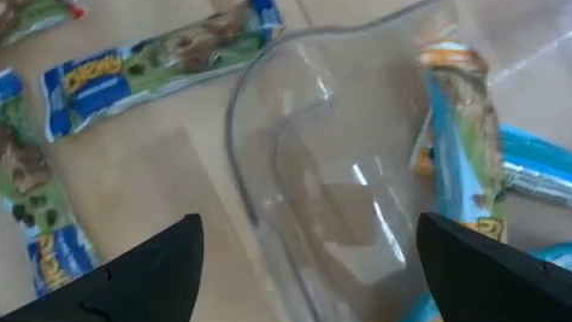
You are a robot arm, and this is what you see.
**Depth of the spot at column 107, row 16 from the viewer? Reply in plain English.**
0.216 m, roughly.

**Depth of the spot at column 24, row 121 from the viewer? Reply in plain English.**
0.204 m, roughly.

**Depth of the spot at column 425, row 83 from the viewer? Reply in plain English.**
0.222 m, roughly.

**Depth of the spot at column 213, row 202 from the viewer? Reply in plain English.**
0.215 m, roughly.

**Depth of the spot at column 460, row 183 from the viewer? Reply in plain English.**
0.186 m, roughly.

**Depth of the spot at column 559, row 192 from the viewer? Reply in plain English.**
0.199 m, roughly.

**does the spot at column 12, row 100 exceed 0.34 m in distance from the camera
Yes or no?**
No.

